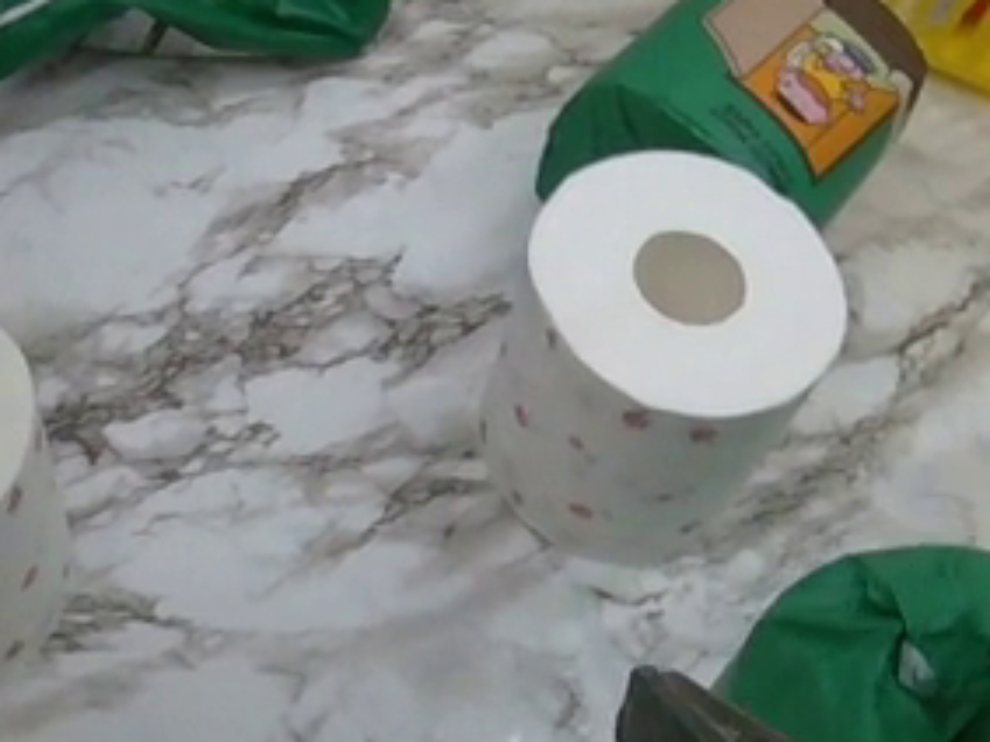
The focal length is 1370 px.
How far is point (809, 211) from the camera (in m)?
0.52
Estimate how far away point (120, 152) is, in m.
0.62
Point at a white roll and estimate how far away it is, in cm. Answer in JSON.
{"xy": [680, 313], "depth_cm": 46.5}
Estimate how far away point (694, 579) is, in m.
0.54
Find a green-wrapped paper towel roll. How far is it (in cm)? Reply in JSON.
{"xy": [781, 71], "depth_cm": 51.1}
